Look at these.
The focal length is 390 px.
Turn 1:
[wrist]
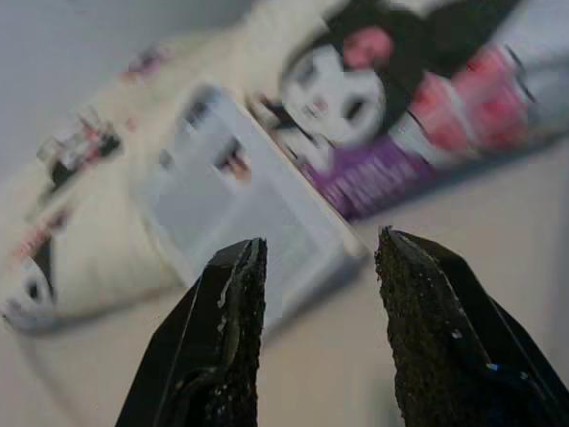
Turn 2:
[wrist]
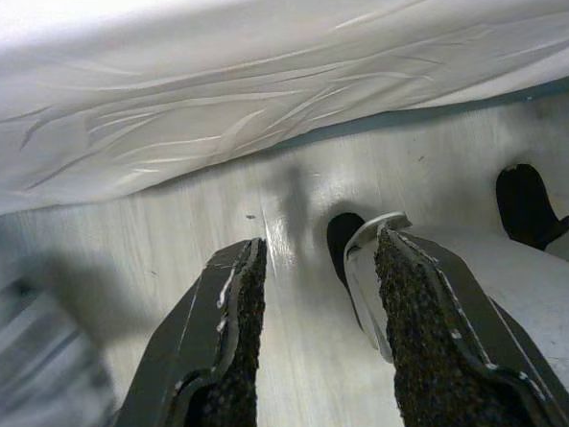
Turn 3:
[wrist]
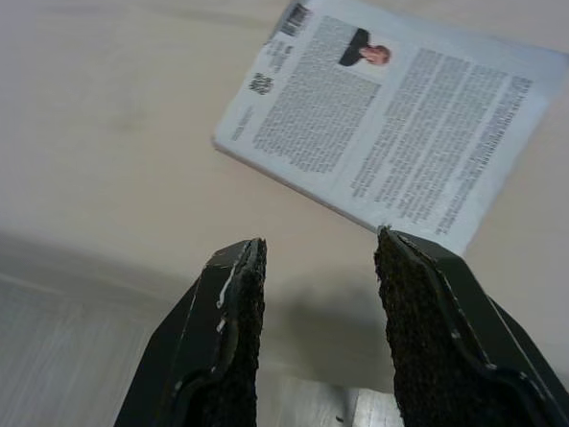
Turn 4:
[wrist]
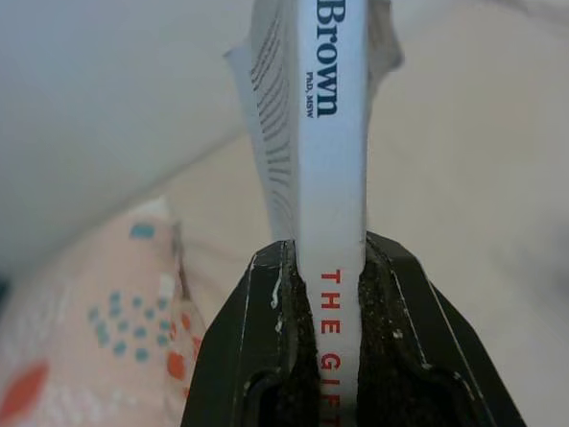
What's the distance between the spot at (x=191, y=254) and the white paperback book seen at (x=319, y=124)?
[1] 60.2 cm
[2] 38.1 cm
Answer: [1]
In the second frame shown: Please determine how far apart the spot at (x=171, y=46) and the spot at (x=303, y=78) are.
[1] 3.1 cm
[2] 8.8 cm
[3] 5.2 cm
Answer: [2]
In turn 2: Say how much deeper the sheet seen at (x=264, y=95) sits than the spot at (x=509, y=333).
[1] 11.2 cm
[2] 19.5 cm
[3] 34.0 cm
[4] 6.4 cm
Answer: [2]
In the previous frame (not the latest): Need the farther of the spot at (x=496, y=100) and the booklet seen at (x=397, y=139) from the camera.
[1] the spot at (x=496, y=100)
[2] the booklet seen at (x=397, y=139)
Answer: [2]
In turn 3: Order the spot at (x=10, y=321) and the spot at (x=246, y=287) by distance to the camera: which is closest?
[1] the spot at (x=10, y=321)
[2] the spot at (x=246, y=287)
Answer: [2]
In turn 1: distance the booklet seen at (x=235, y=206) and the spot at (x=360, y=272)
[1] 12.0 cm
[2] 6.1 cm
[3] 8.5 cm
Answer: [1]
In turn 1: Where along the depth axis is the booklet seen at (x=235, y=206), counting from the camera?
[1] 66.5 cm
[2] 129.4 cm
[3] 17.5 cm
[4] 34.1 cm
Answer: [4]
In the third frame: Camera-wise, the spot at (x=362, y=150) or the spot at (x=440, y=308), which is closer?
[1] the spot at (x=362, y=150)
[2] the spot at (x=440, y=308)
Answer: [2]
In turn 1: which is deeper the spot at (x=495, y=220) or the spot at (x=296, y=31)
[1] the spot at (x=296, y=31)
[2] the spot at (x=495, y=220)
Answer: [1]
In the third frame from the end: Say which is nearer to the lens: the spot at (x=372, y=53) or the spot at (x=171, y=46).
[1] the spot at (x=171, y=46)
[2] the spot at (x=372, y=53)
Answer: [1]
